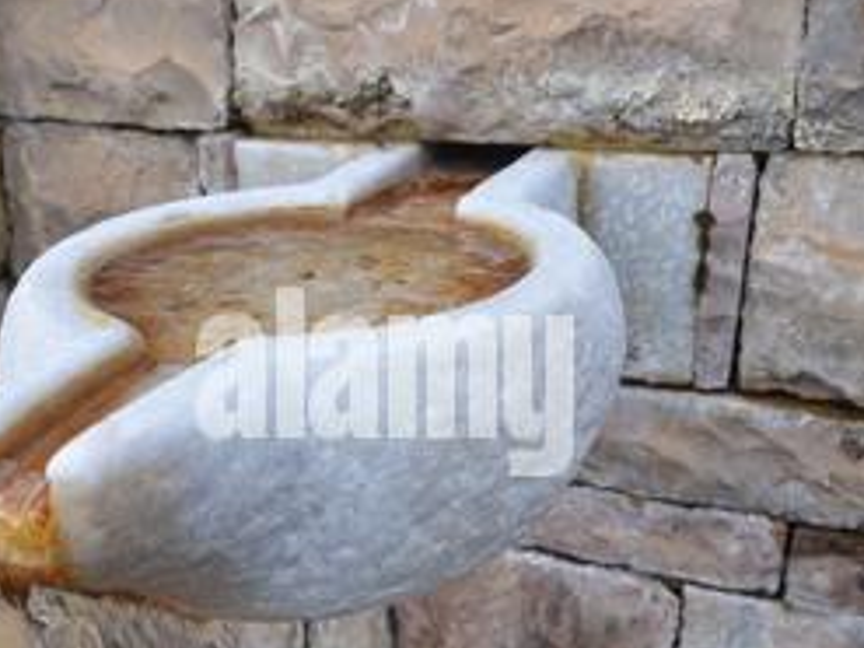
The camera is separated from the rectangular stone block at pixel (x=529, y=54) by 86.3 centimetres.
